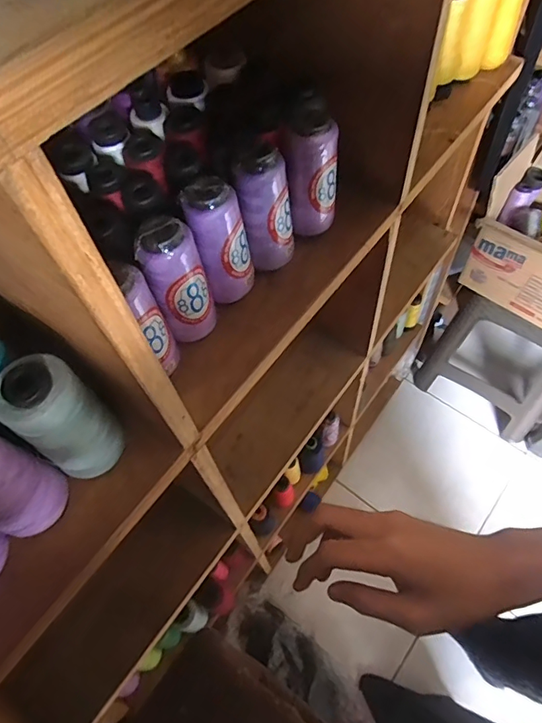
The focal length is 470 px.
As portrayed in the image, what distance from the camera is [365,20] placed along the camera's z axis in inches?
14.71

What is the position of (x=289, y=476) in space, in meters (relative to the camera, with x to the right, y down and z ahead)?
(0.036, 0.225, 0.915)

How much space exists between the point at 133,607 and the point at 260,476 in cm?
23.1

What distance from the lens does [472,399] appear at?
1.380 meters

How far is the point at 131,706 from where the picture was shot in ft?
2.573

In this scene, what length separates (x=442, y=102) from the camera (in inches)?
22.64

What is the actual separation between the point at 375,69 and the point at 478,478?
1.300 metres

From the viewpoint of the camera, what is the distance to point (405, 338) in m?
1.117

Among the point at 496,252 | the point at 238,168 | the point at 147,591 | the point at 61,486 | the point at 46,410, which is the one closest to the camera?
the point at 46,410

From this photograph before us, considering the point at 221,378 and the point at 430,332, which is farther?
the point at 430,332

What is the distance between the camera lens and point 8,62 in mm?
134

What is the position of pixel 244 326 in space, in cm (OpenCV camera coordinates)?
(-2.4, -3.2, 42.3)

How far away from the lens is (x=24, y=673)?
20.70 inches

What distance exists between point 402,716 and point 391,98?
3.865 feet

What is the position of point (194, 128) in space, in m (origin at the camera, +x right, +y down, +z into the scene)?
(-0.064, -0.196, 0.392)

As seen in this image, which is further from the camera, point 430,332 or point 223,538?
point 430,332

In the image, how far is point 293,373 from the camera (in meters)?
0.741

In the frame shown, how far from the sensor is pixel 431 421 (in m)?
1.448

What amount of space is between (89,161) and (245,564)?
0.785 meters

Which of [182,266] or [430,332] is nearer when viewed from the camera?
[182,266]

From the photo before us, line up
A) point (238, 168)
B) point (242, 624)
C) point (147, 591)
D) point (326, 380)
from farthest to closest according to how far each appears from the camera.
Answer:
point (242, 624), point (326, 380), point (147, 591), point (238, 168)

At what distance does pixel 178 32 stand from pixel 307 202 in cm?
27.6

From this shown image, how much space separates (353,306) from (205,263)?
417mm
